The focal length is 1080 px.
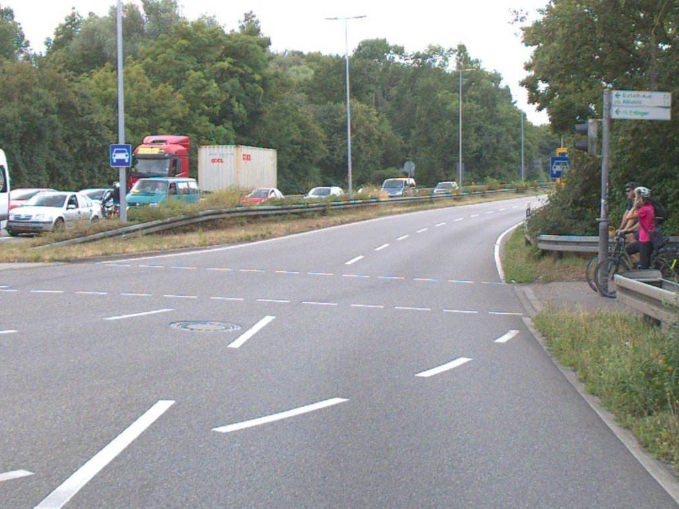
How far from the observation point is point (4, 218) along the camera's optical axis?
31.1m

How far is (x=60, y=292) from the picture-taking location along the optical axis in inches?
643

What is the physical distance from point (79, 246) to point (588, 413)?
63.9ft

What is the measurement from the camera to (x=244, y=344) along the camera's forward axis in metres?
11.4

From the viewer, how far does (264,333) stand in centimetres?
1246

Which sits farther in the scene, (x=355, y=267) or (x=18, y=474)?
(x=355, y=267)

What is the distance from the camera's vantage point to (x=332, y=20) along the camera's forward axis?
5831cm

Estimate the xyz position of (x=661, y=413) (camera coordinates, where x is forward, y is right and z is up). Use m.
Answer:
(7.34, 2.18, -1.02)

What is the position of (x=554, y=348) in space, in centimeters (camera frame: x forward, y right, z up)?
(1187, 236, -99)

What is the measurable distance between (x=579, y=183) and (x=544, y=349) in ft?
52.1

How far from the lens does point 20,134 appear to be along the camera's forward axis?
56.5m

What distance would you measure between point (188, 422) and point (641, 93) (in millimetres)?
16966

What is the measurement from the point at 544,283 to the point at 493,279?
4.24 feet

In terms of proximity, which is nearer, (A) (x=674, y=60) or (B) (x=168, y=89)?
(A) (x=674, y=60)

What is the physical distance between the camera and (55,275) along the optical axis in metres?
19.4

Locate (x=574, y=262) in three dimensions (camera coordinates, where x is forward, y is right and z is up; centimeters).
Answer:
(2292, 499, -15)

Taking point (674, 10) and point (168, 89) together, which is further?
point (168, 89)

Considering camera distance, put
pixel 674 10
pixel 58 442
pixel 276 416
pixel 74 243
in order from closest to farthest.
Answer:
pixel 58 442 < pixel 276 416 < pixel 674 10 < pixel 74 243

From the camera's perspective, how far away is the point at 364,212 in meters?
53.2

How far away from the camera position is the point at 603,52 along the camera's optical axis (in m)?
22.7

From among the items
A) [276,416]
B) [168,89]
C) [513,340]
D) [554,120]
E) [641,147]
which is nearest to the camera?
[276,416]

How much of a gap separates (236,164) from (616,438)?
5314 cm

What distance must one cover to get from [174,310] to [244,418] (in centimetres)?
689
